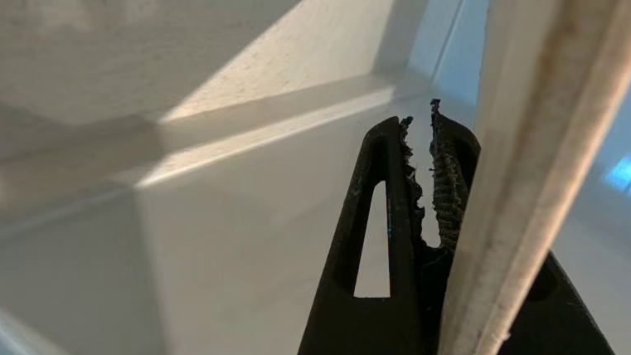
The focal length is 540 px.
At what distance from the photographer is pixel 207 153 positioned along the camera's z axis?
0.40 metres

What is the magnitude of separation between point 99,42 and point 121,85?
36mm

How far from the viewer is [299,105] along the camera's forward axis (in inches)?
19.22

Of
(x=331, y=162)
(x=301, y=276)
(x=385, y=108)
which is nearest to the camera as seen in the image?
(x=301, y=276)

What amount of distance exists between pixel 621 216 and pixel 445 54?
0.969 ft

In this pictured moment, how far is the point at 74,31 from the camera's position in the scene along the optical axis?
28.8 centimetres

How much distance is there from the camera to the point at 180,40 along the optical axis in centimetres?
34.9

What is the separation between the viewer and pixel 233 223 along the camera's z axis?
366 millimetres

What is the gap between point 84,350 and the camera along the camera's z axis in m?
0.27

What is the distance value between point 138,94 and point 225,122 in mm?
84

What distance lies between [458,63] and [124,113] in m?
0.47

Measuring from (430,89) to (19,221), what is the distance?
1.668 feet

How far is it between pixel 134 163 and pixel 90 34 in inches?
3.52

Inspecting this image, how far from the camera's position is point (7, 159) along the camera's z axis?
30.9 centimetres

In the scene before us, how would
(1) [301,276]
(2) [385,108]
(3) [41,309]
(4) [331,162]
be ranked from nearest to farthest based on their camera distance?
(3) [41,309] → (1) [301,276] → (4) [331,162] → (2) [385,108]

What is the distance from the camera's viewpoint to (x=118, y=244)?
12.60 inches

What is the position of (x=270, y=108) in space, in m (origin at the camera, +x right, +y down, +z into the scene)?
(-0.037, -0.059, 0.462)

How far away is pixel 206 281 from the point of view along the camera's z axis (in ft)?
1.06

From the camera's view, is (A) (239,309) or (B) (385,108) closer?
(A) (239,309)

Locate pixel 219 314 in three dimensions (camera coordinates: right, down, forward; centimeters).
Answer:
(-5.3, 7.7, 31.1)

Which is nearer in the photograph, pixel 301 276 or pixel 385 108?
pixel 301 276

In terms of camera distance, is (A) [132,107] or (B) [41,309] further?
(A) [132,107]

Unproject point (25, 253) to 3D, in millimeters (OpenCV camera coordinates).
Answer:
(-148, 39, 293)
